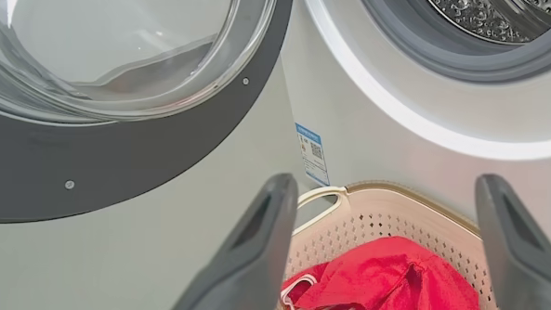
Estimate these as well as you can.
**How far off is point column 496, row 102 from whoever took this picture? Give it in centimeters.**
roughly 43.7 centimeters

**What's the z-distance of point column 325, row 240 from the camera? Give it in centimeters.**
roughly 59.6 centimeters

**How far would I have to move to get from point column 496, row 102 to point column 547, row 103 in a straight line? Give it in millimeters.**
roughly 53 millimeters

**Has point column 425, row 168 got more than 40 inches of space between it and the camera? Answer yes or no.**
no

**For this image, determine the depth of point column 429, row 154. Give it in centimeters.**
roughly 51.0 centimeters

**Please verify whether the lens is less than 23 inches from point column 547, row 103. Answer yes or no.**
yes

